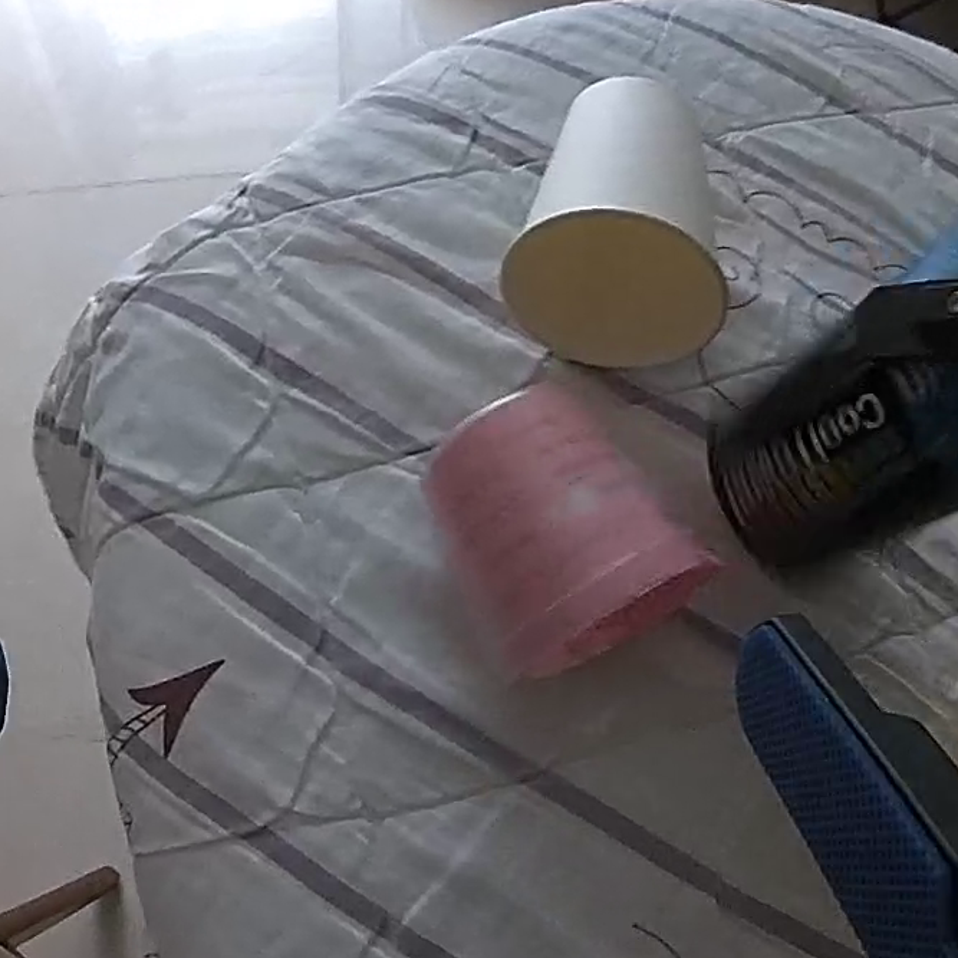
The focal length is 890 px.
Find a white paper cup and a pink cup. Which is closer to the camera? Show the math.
White paper cup: pixel (612, 269), depth ≈ 26.0 cm
Pink cup: pixel (572, 560), depth ≈ 22.5 cm
Compare the depths: 22.5 < 26.0
Answer: pink cup
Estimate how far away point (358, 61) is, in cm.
139.3
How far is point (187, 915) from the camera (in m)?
0.220
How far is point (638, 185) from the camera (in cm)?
25.2
